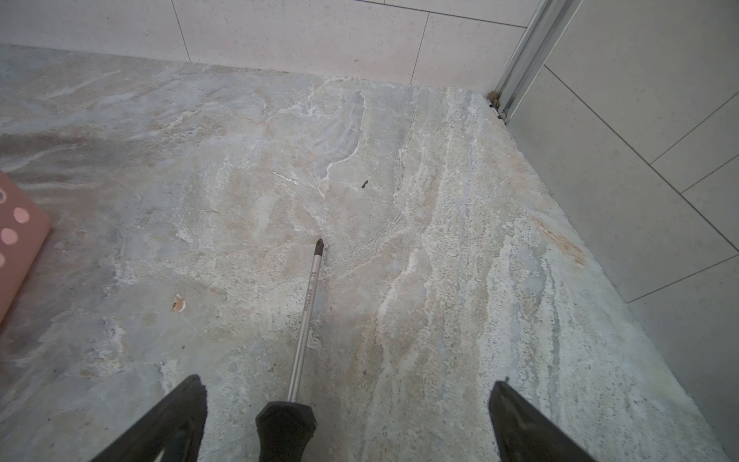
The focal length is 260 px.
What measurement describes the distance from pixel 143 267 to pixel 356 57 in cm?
33.9

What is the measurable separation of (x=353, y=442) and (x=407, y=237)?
13.4cm

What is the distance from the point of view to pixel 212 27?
30.7 cm

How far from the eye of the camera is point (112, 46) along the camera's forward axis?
303 mm

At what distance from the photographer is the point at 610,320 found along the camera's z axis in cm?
19.7

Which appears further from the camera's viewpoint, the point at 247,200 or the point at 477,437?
the point at 247,200

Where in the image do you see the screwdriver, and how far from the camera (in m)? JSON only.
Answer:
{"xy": [306, 312], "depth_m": 0.168}

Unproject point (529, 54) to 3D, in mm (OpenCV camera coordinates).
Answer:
(241, -246, 367)

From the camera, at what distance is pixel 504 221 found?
240 millimetres

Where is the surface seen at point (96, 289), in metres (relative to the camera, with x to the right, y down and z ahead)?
(-0.161, 0.028, 0.159)

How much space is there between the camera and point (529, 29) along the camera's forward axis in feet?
1.176

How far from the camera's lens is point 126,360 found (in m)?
0.140

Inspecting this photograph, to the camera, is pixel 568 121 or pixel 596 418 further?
pixel 568 121

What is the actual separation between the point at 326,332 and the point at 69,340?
0.140 m

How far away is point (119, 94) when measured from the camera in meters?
0.270

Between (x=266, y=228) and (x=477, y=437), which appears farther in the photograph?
(x=266, y=228)

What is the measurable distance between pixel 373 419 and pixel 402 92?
0.357 meters

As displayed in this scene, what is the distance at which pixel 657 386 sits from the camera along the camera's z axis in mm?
173

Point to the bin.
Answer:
(15,240)
